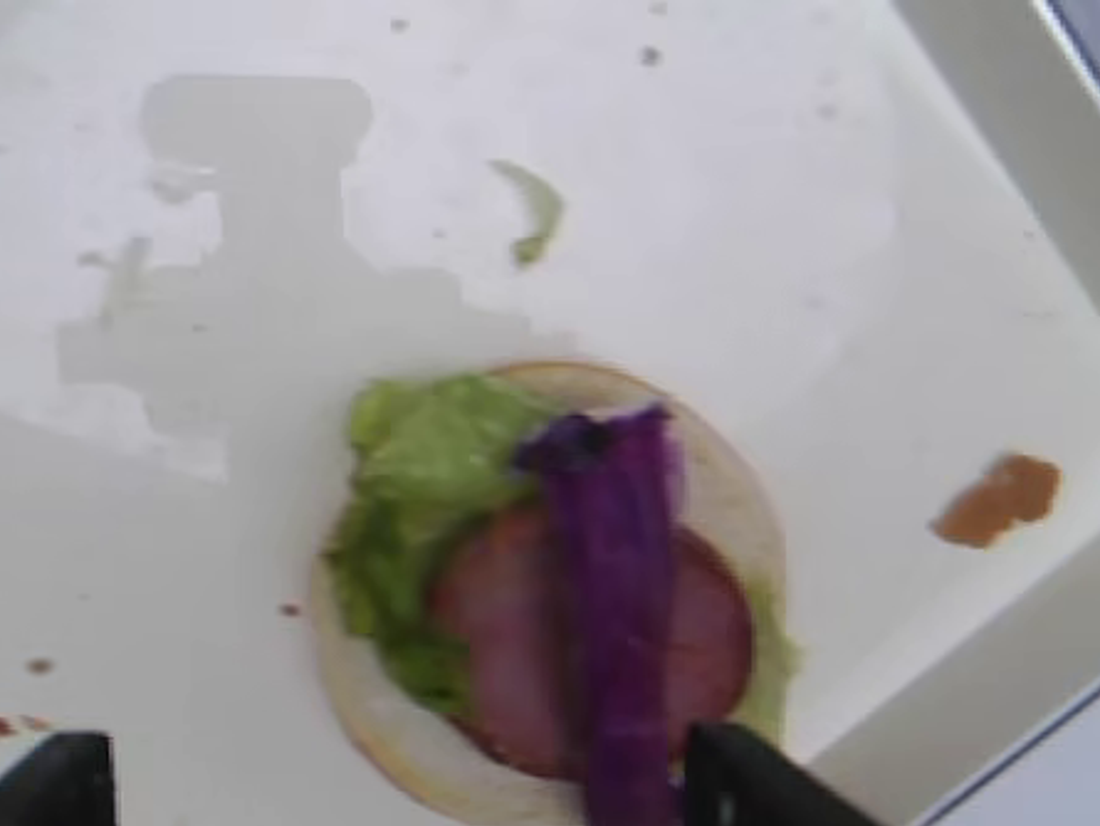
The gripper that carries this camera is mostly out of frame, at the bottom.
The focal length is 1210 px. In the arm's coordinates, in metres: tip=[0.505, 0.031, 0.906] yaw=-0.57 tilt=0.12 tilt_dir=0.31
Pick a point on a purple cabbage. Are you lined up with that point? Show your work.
Purple cabbage: at (606, 471)
Where the gripper would land: (359, 585)
Offset right in the image: about 0.040 m
Offset up in the image: about 0.017 m
Image right, in the arm's axes = (cos(yaw), sin(yaw)) = (cos(-0.57), sin(-0.57)) = (0.842, -0.540)
Image up, in the arm's axes = (-sin(yaw), cos(yaw)) = (0.540, 0.842)
Move = offset right * image right + offset up * image up = 0.040 * (0.842, -0.540) + 0.017 * (0.540, 0.842) = (0.043, -0.007) m
New position = tip + move = (0.505, 0.031) + (0.043, -0.007) = (0.548, 0.024) m
Length of the move = sqrt(0.043^2 + (-0.007)^2) = 0.044 m
Lined up (within 0.02 m)? 0.044 >= 0.02, so no
